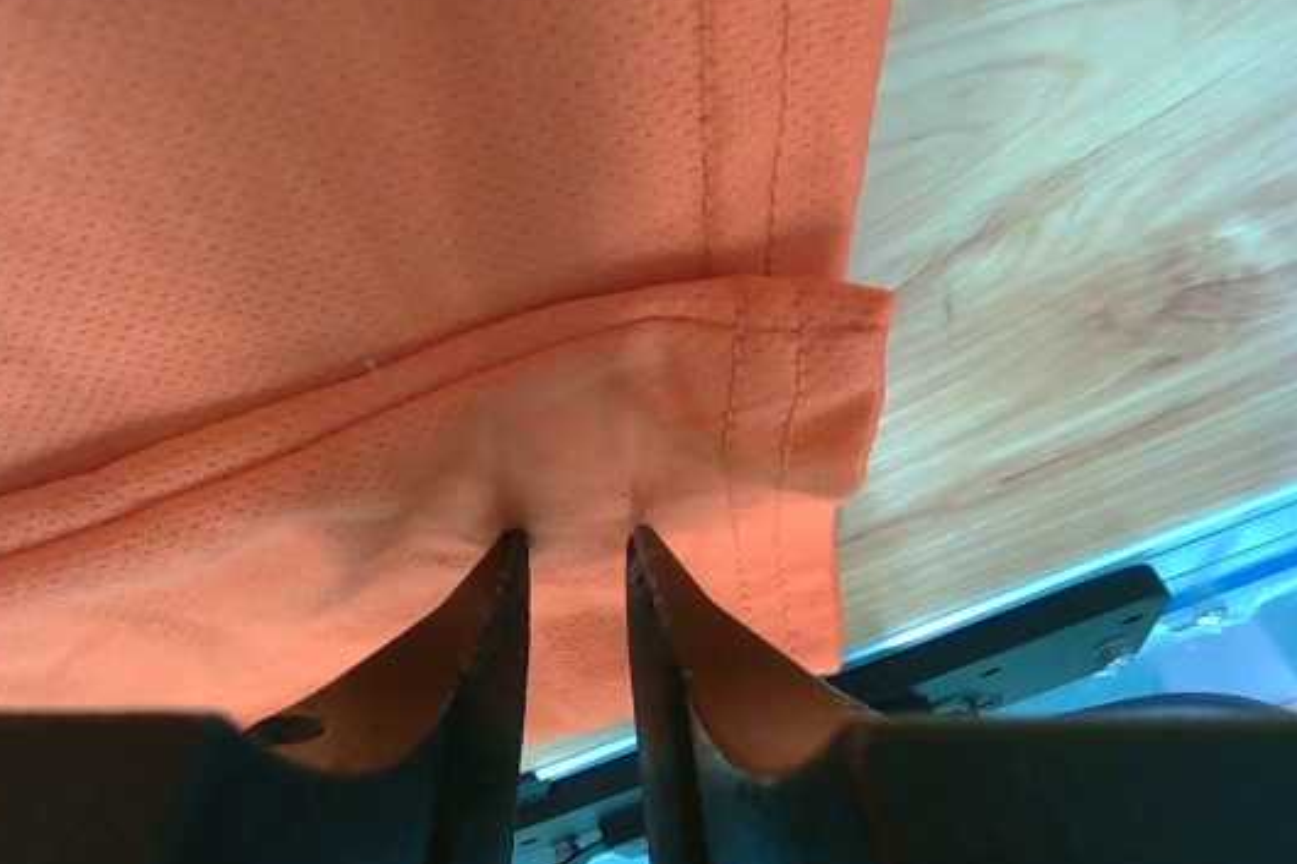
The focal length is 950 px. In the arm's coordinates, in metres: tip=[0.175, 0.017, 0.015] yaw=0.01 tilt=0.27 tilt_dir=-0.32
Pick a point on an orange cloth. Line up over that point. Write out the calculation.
Orange cloth: at (287, 197)
Where the gripper would land: (570, 533)
Gap right in the image: about -0.026 m
Gap up in the image: about 0.072 m
Image right, in the arm's axes = (cos(yaw), sin(yaw)) = (cos(0.01), sin(0.01)) = (1.000, 0.010)
Image up, in the arm's axes = (-sin(yaw), cos(yaw)) = (-0.010, 1.000)
Move = gap right * image right + gap up * image up = -0.026 * (1.000, 0.010) + 0.072 * (-0.010, 1.000) = (-0.027, 0.072) m
Target = tip + move = (0.175, 0.017) + (-0.027, 0.072) = (0.148, 0.089) m
Distance to move = sqrt((-0.027)^2 + 0.072^2) = 0.077 m
Lined up to begin with (within 0.02 m)? 0.077 >= 0.02, so no
